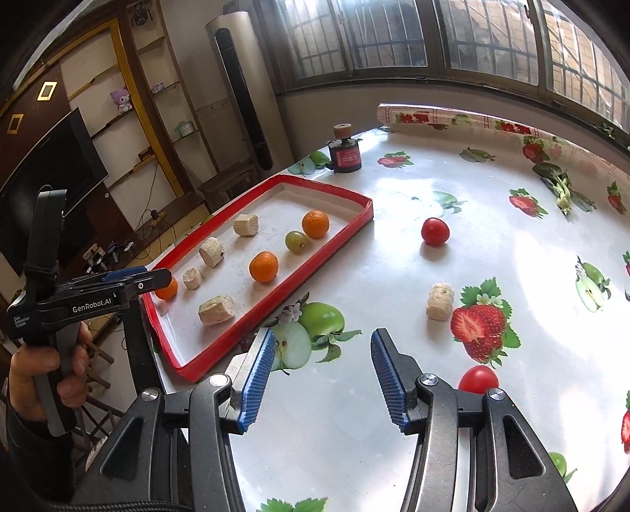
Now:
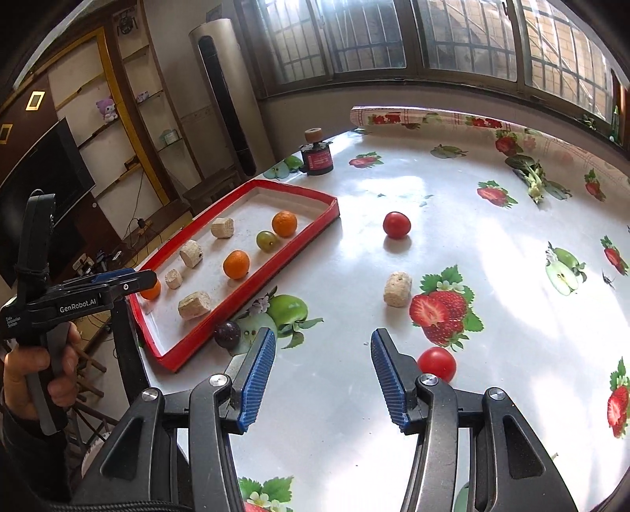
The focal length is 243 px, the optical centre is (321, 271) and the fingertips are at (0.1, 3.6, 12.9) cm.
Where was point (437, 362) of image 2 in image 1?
[481, 381]
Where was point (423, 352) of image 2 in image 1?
[467, 370]
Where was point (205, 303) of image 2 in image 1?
[229, 308]
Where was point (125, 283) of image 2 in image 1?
[139, 282]
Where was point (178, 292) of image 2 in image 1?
[198, 293]
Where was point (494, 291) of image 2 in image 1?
[530, 306]
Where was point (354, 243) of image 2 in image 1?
[389, 248]
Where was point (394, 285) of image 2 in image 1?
[439, 298]
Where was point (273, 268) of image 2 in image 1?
[305, 273]
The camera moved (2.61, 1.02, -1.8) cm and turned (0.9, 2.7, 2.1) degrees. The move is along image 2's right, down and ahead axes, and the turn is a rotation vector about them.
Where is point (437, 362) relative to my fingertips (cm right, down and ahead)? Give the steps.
Match in image 1: (481, 381)
Lens distortion: too large to triangulate
Estimated depth ≈ 15.2 cm
Right of the camera ≈ 8.4 cm
Down from the camera ≈ 6.6 cm
From the fingertips = (right, down, depth) − fingertips = (8.4, 6.6, 15.2) − (0.1, 3.6, 12.9) = (8.3, 3.0, 2.3) cm
If I closed now, would that point be between the fingertips? no
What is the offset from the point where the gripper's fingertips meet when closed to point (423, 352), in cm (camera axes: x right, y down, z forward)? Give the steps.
Match in image 1: (467, 370)
Lens distortion: too large to triangulate
Estimated depth ≈ 16.8 cm
Right of the camera ≈ 7.9 cm
Down from the camera ≈ 6.3 cm
From the fingertips = (right, down, depth) − fingertips = (7.9, 6.3, 16.8) − (0.1, 3.6, 12.9) = (7.8, 2.7, 3.9) cm
If I closed now, would that point be between the fingertips? no
